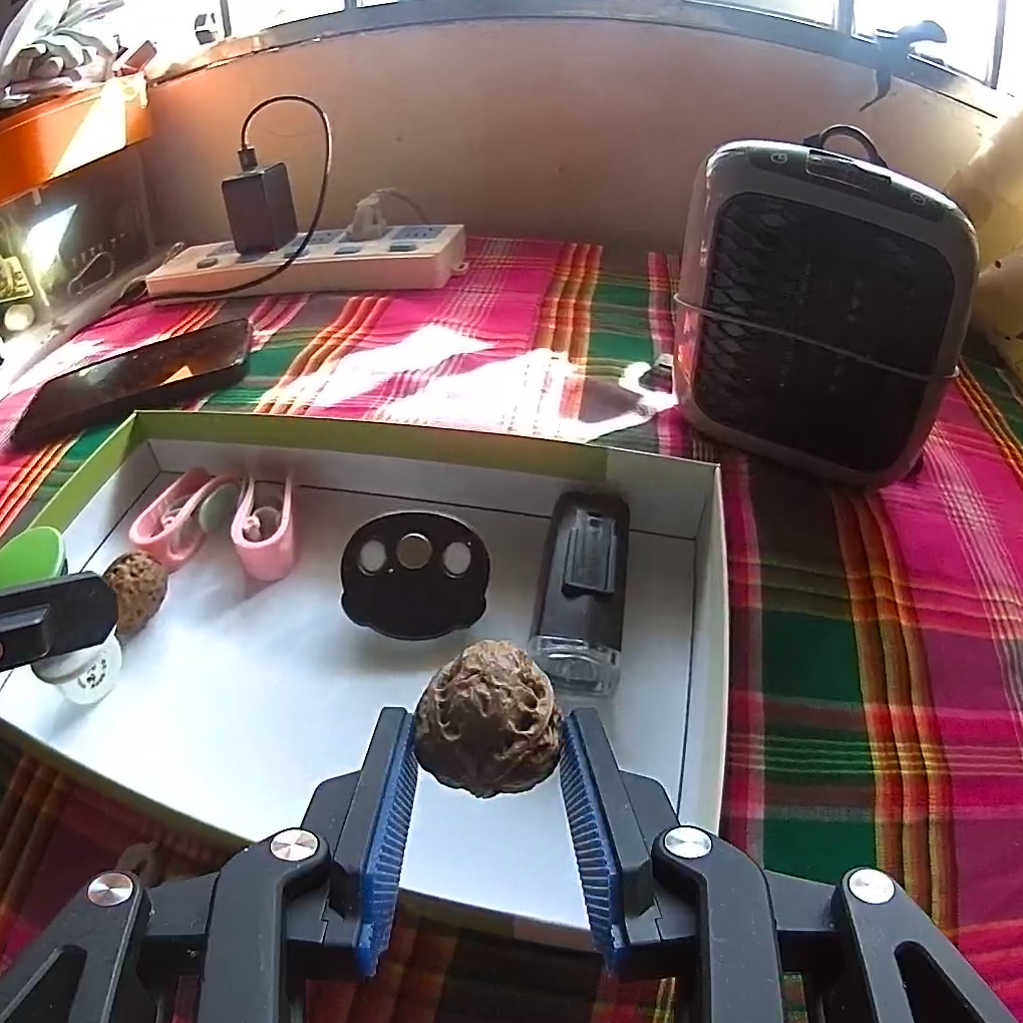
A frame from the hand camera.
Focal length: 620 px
Query: If every pixel's x is replaced by the image width minus x, which side of the black flashlight does the black disc land on, left or right?
Result: right
Query: Starting your eye at the power strip in the image and moving it to the black flashlight, does your gaze move right or left?
Result: right
Query: Under the convention that brightness falls off with distance from the lens in a depth image, which object shows up more dimly, the power strip or the green lid?
Result: the power strip
Query: Of the statements the black phone is nearer or the green lid is nearer, regarding closeness to the lens, which one holds?
Result: the green lid is nearer
Query: If you listed the objects in the order a Hebrew reader scans a line, which comes last, the green lid or the brown walnut?
Result: the green lid
Query: Suppose the brown walnut stays put and the black phone is blown toward it. Would the black phone drift to the right in the photo?
Result: yes
